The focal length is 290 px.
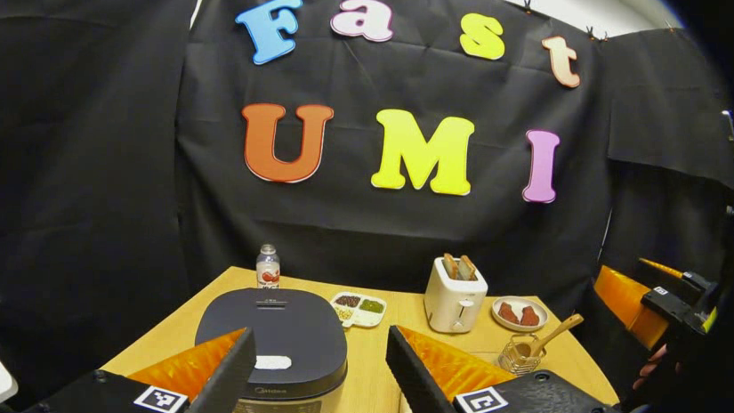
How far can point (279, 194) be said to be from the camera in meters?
0.918

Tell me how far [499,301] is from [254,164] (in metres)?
0.954

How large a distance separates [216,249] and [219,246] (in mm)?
17

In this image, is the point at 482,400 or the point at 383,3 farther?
the point at 383,3

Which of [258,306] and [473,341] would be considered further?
[473,341]

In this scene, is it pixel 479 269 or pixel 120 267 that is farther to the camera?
pixel 479 269

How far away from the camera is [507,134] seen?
2.964ft

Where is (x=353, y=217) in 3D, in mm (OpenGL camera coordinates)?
(-43, -42, -931)

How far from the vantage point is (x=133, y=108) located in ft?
2.079

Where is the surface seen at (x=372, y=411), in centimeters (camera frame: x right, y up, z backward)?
(2.2, -37.7, -34.8)

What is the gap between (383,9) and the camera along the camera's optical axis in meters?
0.829

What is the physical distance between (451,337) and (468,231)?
0.450 metres

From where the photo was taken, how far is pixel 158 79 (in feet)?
2.291

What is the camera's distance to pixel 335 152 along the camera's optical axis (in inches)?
35.92

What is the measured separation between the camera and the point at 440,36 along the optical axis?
2.805 ft

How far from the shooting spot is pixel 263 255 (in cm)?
66.8

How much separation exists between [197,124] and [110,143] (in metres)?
0.341
